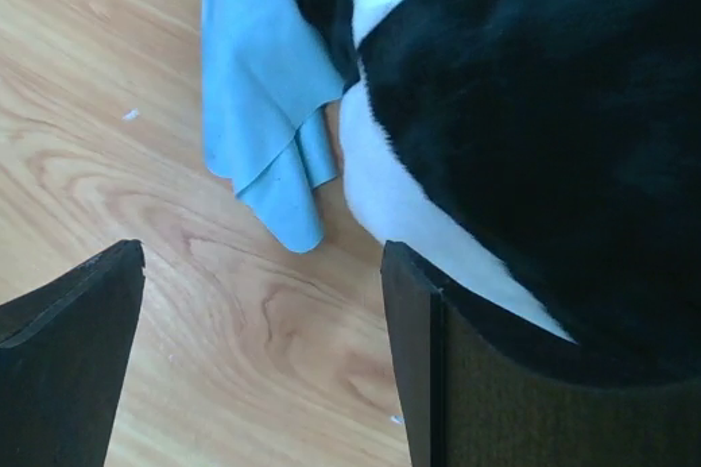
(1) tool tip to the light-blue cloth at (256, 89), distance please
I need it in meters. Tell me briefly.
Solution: The separation between the fingertips and the light-blue cloth at (256, 89) measures 0.083 meters.
